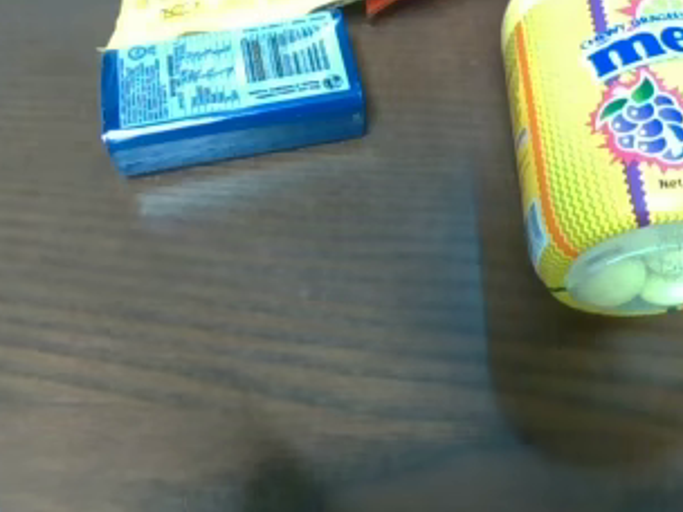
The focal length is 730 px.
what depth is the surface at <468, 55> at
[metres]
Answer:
It's roughly 0.247m from the lens.
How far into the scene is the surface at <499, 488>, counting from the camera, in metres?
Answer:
It's about 0.175m away.
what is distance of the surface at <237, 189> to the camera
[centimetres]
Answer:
The surface at <237, 189> sits about 22.5cm away.
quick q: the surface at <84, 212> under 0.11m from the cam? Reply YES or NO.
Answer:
NO
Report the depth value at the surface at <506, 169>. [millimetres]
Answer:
The depth is 222mm.
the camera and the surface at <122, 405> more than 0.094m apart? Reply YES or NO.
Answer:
YES
